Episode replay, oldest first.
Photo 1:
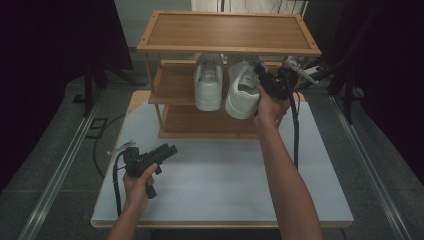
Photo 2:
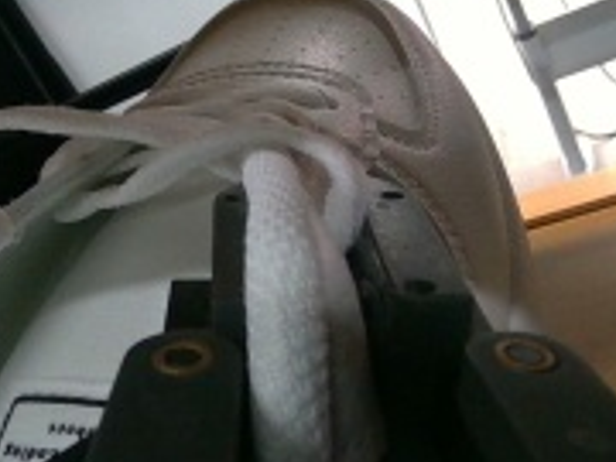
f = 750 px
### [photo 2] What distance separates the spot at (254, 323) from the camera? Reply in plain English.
Somewhere near 8 centimetres.

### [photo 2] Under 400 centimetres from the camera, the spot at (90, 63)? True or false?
True

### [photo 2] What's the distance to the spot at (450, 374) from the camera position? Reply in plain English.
I'd estimate 8 centimetres.

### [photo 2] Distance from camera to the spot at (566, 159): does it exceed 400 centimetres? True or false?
False

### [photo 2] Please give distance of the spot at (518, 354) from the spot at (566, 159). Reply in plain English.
About 189 centimetres, straight-line.

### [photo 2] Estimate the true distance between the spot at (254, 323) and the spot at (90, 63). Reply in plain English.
Close to 182 centimetres.

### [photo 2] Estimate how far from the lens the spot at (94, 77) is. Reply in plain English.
179 centimetres.

